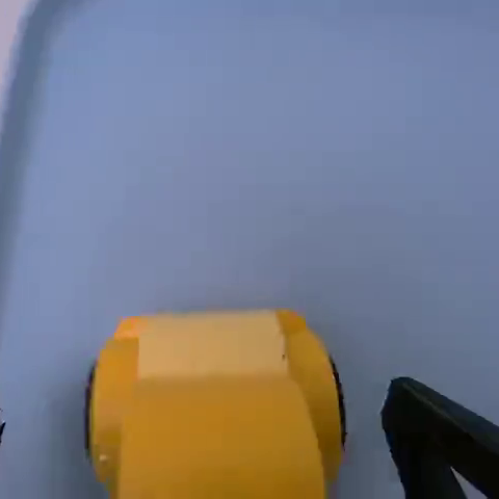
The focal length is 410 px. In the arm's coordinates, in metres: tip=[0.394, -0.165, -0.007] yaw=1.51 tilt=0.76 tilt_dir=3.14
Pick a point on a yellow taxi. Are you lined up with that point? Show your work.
Yellow taxi: pixel (215, 417)
Spot straight below the gripper: (193, 403)
Error right in the picture ≈ 0.005 m
Error up in the picture ≈ -0.001 m
Picture right, in the arm's axes = (cos(yaw), sin(yaw)) = (cos(1.51), sin(1.51)) = (0.061, 0.998)
Picture up, in the arm's axes = (-sin(yaw), cos(yaw)) = (-0.998, 0.061)
Move = error right · picture right + error up · picture up = 0.005 · (0.061, 0.998) + (-0.001) · (-0.998, 0.061) = (0.001, 0.005) m
Target = tip + move = (0.394, -0.165) + (0.001, 0.005) = (0.395, -0.160) m
Length of the move = √(0.001² + 0.005²) = 0.005 m
Lined up (within 0.02 m)? 0.005 < 0.02, so yes
